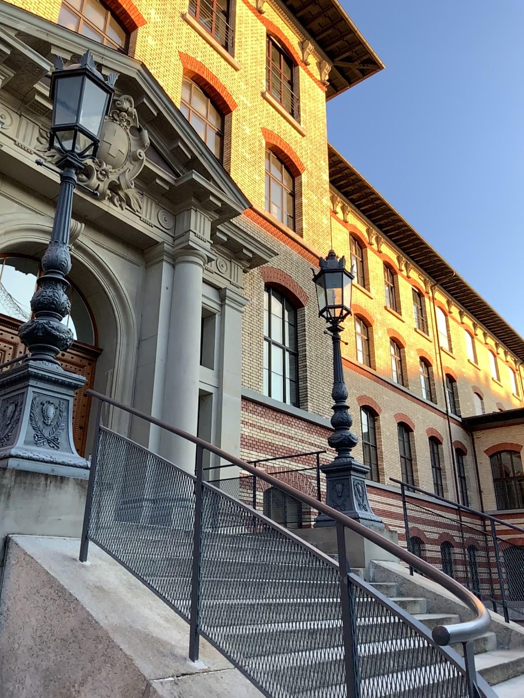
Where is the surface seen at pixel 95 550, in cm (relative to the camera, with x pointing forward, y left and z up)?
(346, 99, -125)

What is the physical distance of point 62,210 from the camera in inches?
187

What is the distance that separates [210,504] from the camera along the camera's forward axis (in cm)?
279

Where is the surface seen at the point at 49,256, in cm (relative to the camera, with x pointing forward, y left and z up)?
(459, 168, 68)

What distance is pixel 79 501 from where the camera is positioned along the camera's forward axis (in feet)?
12.5

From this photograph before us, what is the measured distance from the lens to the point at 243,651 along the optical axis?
94.9 inches

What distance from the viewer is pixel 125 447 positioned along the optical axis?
11.4 feet

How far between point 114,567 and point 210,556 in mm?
883

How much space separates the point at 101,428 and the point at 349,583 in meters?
2.12

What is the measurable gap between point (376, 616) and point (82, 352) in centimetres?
324

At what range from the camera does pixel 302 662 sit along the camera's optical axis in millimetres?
2129

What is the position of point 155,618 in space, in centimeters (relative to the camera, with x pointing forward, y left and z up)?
(285, 52, -136)

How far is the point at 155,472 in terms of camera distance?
3174 millimetres

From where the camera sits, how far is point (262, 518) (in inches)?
98.0

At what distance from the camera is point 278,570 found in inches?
93.1
